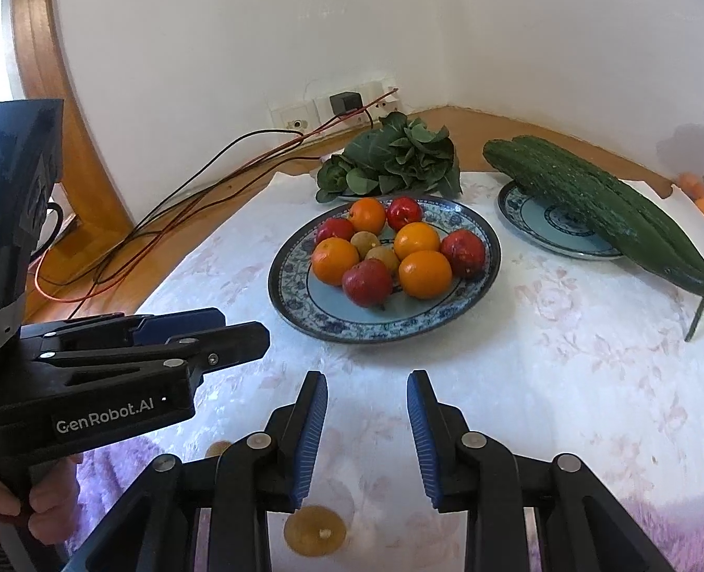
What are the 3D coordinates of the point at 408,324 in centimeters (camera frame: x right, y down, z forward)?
(3.5, 2.4, 19.6)

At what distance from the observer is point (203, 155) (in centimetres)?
52.8

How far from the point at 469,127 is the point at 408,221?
39.4 cm

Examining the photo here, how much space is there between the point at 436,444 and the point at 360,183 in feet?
0.906

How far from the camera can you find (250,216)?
15.31 inches

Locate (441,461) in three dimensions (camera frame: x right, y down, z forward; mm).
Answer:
(22, 44, 70)

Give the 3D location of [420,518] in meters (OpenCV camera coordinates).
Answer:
(0.030, 0.106, 0.116)

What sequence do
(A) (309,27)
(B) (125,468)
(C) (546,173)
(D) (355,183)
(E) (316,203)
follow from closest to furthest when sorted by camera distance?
1. (B) (125,468)
2. (C) (546,173)
3. (D) (355,183)
4. (E) (316,203)
5. (A) (309,27)

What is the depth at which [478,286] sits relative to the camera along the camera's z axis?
0.651 feet

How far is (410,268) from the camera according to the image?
7.88 inches

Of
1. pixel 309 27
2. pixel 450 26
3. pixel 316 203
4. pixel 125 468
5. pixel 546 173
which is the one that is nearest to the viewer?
pixel 125 468

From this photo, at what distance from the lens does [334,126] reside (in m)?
0.603

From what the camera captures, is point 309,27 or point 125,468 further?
point 309,27

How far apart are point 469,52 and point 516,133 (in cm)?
24.7

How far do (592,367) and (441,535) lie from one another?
12.6 centimetres

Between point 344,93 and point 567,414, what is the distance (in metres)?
0.629

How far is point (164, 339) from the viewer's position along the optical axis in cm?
15.3

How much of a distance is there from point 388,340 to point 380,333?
0.018 meters

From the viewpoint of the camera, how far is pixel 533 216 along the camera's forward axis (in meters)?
0.258

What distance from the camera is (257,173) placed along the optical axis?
542 millimetres

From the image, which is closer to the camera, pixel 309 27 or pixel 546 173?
pixel 546 173

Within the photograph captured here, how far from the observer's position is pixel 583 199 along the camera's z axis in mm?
194
